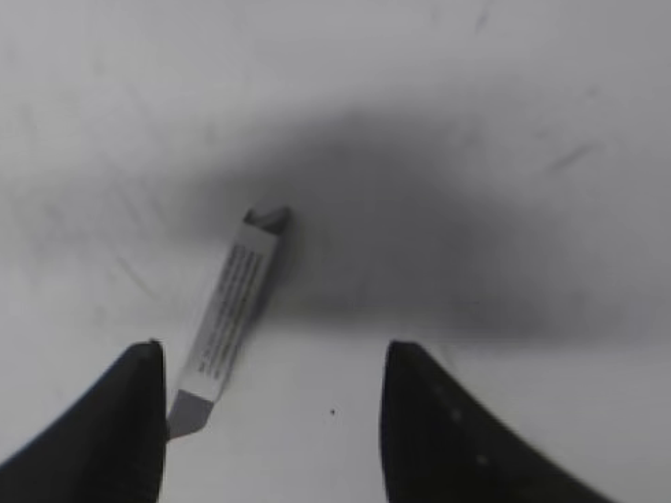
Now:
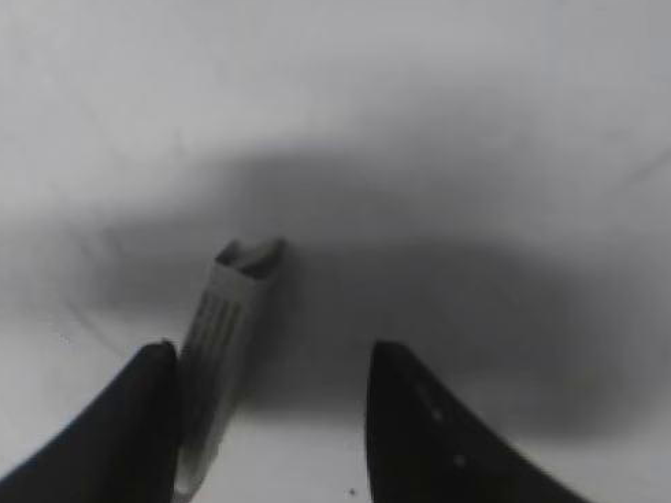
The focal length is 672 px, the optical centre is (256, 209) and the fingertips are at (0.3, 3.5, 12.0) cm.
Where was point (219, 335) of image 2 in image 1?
[246, 277]
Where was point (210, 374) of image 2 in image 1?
[237, 310]
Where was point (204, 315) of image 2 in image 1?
[234, 263]
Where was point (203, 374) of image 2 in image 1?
[231, 310]
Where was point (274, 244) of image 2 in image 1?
[282, 212]
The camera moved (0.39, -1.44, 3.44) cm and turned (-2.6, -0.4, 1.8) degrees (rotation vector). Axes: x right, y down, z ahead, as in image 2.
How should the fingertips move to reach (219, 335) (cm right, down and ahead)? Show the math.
Same point in image 1: (246, 277)
Lens distortion: small
Without the rotation = (246, 277) rotated by (2.6, 0.4, -1.8) degrees = (252, 247)
Parallax in y = 247 - 335 = -88 px
Pixels from centre = 247 - 209 = 38 px
Depth = (focal length * move down - pixels from centre * move ahead) / parallax = (672 * (-1.44) - 38 * 3.44) / (-88) = (-967.68 - 130.72) / (-88) = -1098.4 / (-88) = 12.5 cm
Right of the camera = (x - centre x) * depth / focal length = (219 - 256) * 12.5 / 672 = -0.7 cm
Down from the camera = (y - centre y) * depth / focal length = (335 - 209) * 12.5 / 672 = 2.3 cm
From the fingertips = (right, down, depth) - fingertips = (-0.7, 2.3, 12.5) - (0.3, 3.5, 12.0) = (-1.0, -1.2, 0.5) cm
If I closed now, would that point be between the fingertips? maybe
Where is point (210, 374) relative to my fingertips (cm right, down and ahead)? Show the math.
Same point in image 1: (237, 310)
Lens distortion: small
Without the rotation = (237, 310) rotated by (2.6, 0.4, -1.8) degrees = (244, 279)
Parallax in y = 279 - 374 = -95 px
Pixels from centre = 279 - 209 = 70 px
Depth = (focal length * move down - pixels from centre * move ahead) / parallax = (672 * (-1.44) - 70 * 3.44) / (-95) = (-967.68 - 240.8) / (-95) = -1208.48 / (-95) = 12.7 cm
Right of the camera = (x - centre x) * depth / focal length = (210 - 256) * 12.7 / 672 = -0.9 cm
Down from the camera = (y - centre y) * depth / focal length = (374 - 209) * 12.7 / 672 = 3.1 cm
From the fingertips = (right, down, depth) - fingertips = (-0.9, 3.1, 12.7) - (0.3, 3.5, 12.0) = (-1.2, -0.4, 0.7) cm
If I closed now, would that point be between the fingertips? maybe
